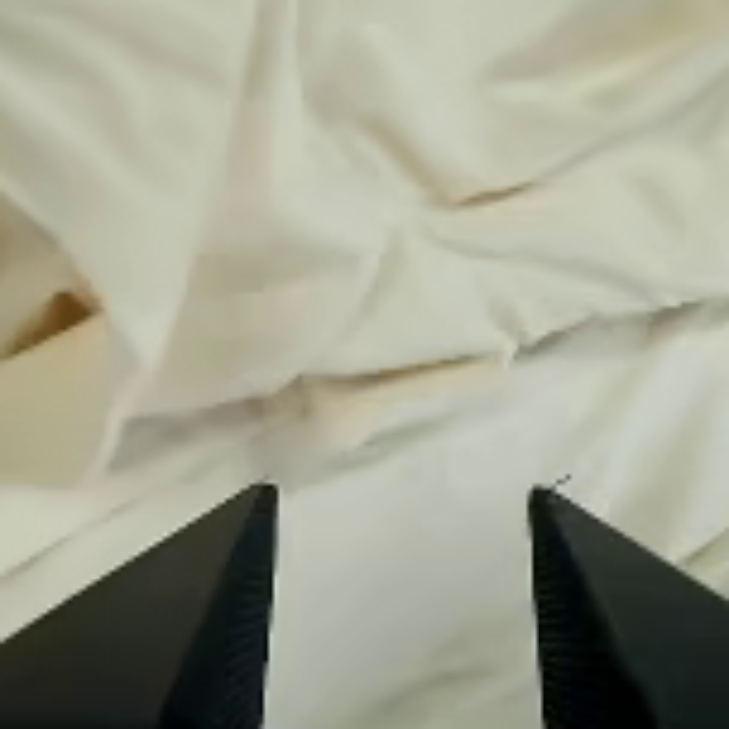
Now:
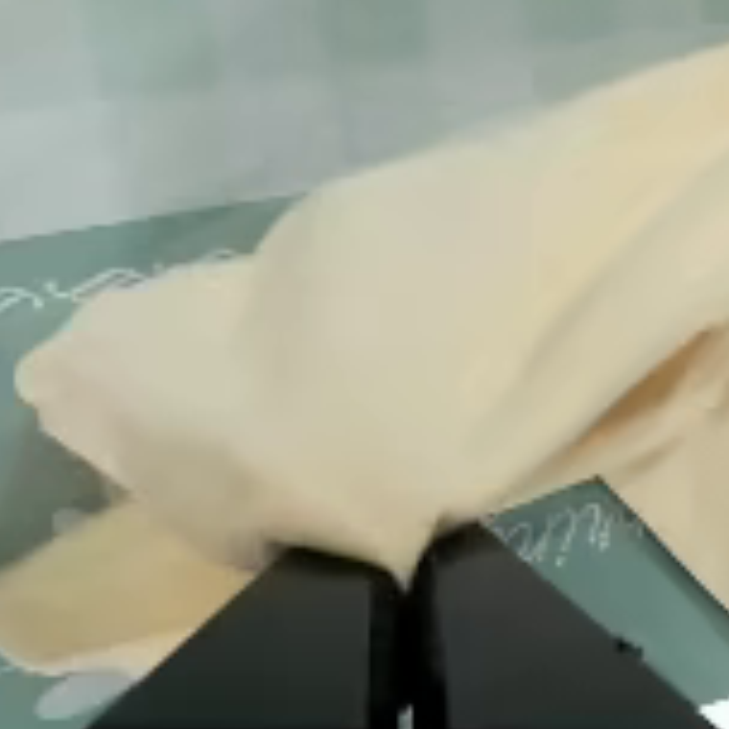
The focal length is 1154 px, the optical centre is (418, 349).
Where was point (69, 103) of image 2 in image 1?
[98, 160]
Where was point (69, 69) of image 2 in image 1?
[99, 113]
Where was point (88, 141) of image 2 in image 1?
[121, 209]
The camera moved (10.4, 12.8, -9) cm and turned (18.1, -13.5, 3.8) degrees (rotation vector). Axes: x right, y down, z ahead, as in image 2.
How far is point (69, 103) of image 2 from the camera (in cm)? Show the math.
In image 1: (98, 160)
Lens distortion: small
Without the rotation = (98, 160) rotated by (-18.1, 13.5, -3.8) degrees = (380, 541)
Shift in y = 541 - 103 = 438 px
Pixels from centre = 541 - 349 = 192 px
Depth = (focal length · move down - pixels from centre · move ahead) / shift = (1154 · 12.8 - 192 · (-9)) / 438 = (14771.2 - (-1728)) / 438 = 16499.2 / 438 = 37.7 cm
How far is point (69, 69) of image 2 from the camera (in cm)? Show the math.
In image 1: (99, 113)
Lens distortion: small
Without the rotation = (99, 113) rotated by (-18.1, 13.5, -3.8) degrees = (380, 496)
Shift in y = 496 - 69 = 427 px
Pixels from centre = 496 - 349 = 147 px
Depth = (focal length · move down - pixels from centre · move ahead) / shift = (1154 · 12.8 - 147 · (-9)) / 427 = (14771.2 - (-1323)) / 427 = 16094.2 / 427 = 37.7 cm
